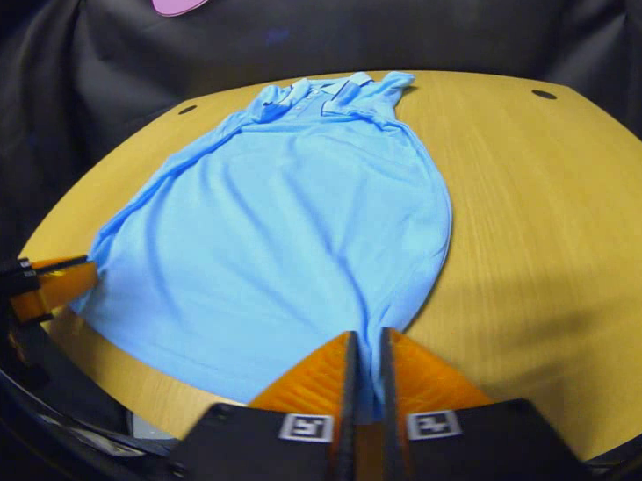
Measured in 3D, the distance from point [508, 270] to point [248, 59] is 30.2 inches.
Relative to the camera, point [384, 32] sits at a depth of 18.0 inches.
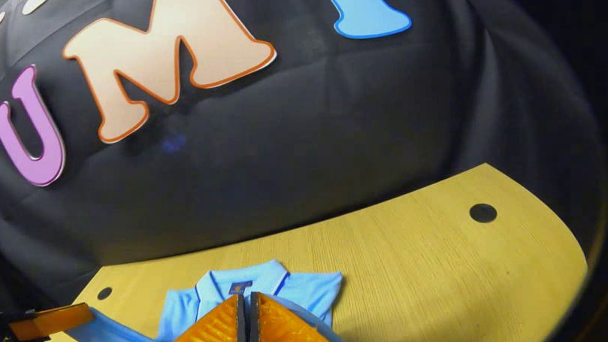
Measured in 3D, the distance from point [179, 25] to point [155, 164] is 11.7 inches.
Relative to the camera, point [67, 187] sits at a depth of 13.1 inches.
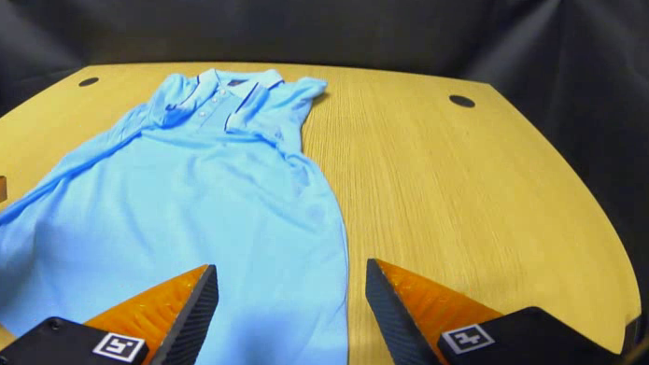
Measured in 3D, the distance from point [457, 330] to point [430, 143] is 14.1 inches.
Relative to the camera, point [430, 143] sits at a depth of 15.9 inches.
